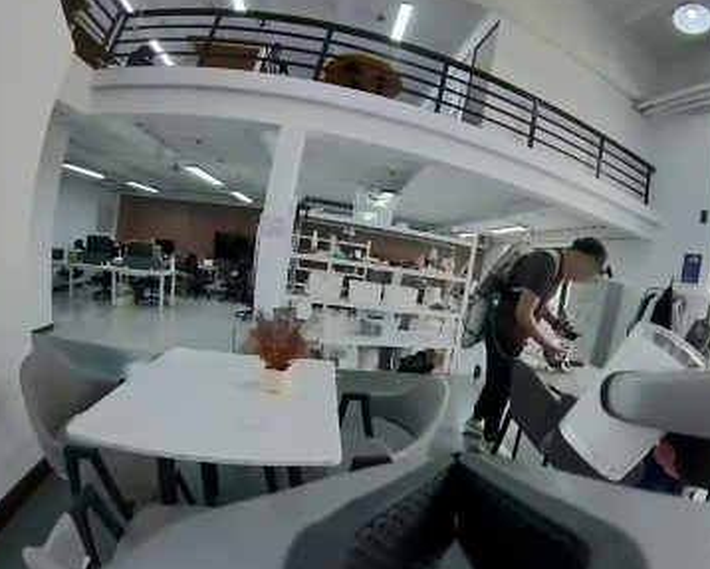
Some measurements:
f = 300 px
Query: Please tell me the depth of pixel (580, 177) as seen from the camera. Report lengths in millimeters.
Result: 2856 millimeters
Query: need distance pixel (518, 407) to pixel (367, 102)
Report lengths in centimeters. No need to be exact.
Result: 288 centimeters
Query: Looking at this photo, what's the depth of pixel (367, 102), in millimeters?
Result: 2698 millimeters
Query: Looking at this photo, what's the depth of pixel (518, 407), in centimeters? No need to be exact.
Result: 140 centimeters
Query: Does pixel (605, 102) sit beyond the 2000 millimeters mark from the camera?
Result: Yes
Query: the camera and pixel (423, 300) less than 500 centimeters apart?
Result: Yes
